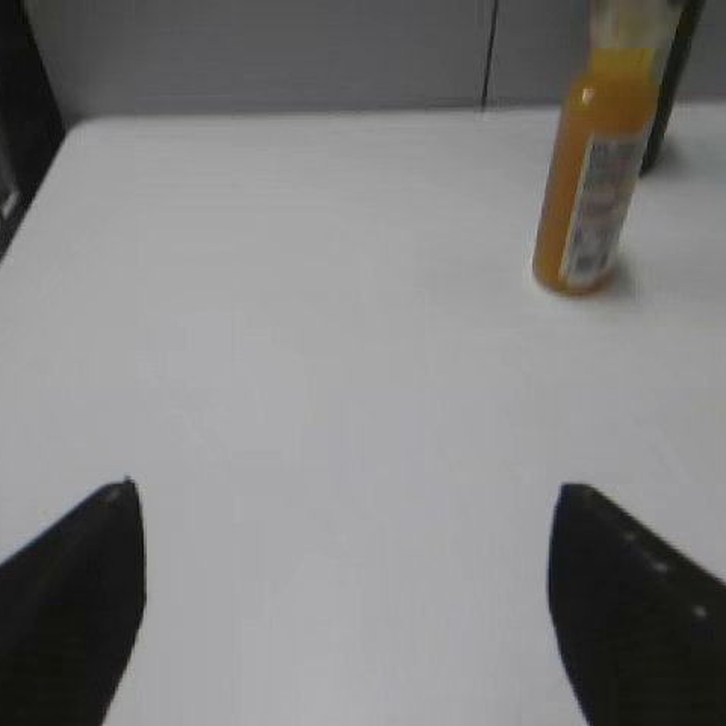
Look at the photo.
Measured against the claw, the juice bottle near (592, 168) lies right.
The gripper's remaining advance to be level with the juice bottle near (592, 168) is 36.5 cm.
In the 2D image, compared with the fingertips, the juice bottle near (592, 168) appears higher.
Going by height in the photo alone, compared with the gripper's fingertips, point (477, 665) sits lower.
